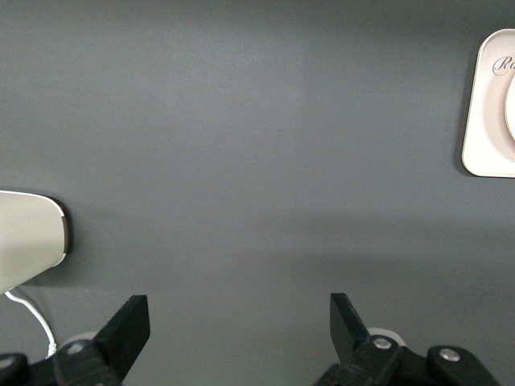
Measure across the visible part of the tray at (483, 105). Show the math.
Physical size ~ 21.4 cm
Opposite edges: (488, 37), (488, 176)
Apparent size = 176 - 37 = 139 px
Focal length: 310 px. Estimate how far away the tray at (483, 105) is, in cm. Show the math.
Distance = focal length * physical size / apparent size = 310 * 21.4 / 139 = 47.7 cm
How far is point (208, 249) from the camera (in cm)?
56.4
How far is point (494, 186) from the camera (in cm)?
51.6
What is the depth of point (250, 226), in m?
0.551
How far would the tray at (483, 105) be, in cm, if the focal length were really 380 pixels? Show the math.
Distance = focal length * physical size / apparent size = 380 * 21.4 / 139 = 58.5 cm
